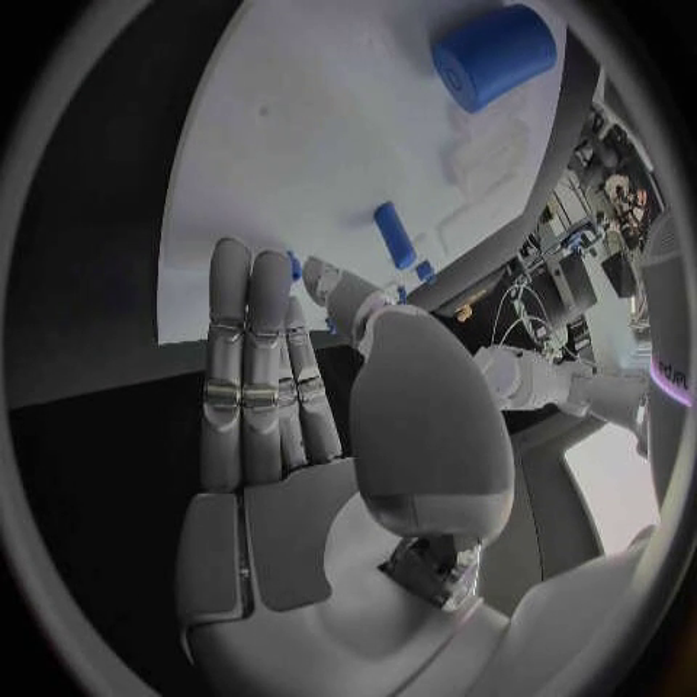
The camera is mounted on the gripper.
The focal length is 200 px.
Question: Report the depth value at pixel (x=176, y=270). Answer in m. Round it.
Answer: Estimated at 0.10 metres.

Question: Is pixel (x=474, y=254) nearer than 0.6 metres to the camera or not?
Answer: yes

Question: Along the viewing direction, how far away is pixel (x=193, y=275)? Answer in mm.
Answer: About 109 millimetres.

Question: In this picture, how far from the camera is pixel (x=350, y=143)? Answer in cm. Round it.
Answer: Approximately 8 centimetres.

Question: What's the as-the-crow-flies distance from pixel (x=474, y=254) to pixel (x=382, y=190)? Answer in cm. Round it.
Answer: They're about 34 centimetres apart.

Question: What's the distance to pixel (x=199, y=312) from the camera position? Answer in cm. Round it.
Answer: I'd estimate 15 centimetres.

